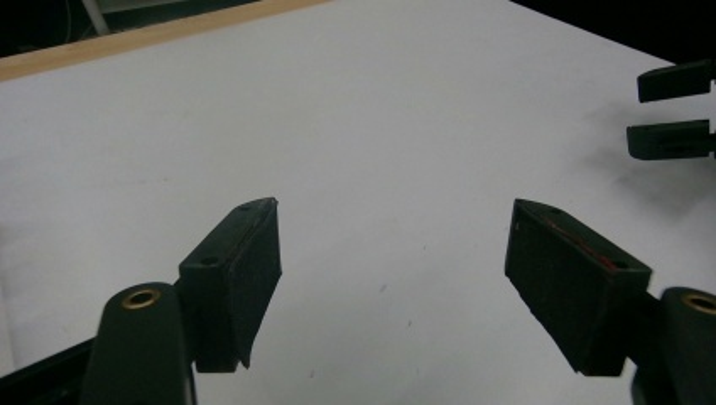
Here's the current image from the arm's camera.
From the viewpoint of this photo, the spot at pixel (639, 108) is forty centimetres away.
